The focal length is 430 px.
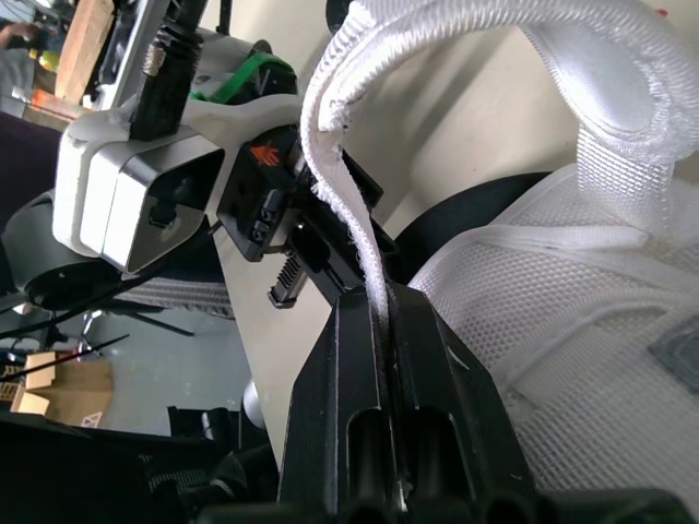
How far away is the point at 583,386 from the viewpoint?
0.09 metres

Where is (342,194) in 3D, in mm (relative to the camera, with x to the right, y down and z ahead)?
(-2, -13, 82)

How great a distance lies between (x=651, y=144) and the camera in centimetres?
8.3

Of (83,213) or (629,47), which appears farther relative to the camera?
(83,213)

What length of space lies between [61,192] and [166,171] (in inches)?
1.34

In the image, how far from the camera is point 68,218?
13.1 cm

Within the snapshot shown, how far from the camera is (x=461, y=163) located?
16.8 centimetres

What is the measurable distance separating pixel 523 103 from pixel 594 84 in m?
0.08

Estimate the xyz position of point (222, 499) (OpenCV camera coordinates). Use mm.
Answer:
(-103, 190, 341)

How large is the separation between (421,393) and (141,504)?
12.45 inches

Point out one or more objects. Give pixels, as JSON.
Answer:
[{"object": "strap", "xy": [360, 218]}]

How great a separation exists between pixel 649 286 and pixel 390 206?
0.395 ft

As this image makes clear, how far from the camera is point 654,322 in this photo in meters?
0.09

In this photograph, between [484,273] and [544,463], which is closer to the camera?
[544,463]

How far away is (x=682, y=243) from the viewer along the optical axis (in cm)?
9.3

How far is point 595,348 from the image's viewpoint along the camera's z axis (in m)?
0.09

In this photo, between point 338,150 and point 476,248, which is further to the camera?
point 476,248

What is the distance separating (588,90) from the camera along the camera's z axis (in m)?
0.08
